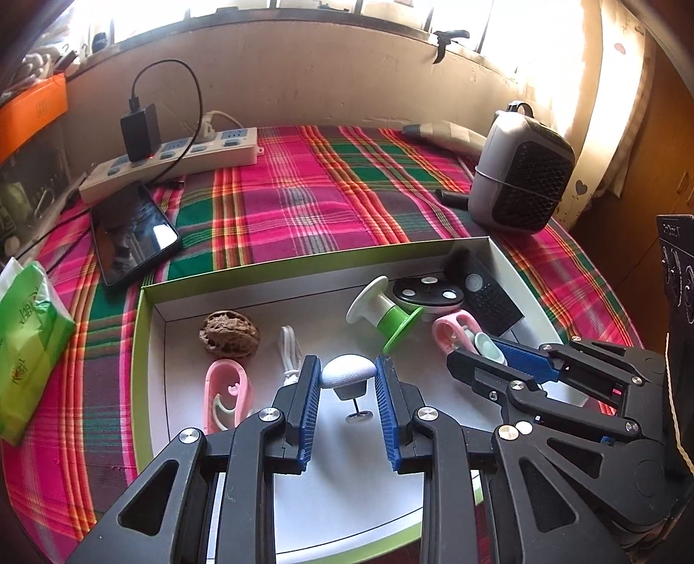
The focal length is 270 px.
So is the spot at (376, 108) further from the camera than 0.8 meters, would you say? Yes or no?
no
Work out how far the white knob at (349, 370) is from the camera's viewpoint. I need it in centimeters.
approximately 10.7 centimeters
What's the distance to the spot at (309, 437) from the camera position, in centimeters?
approximately 7.8 centimeters
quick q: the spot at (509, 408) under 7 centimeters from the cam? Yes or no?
no
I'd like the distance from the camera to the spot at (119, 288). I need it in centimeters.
approximately 14.7 centimeters
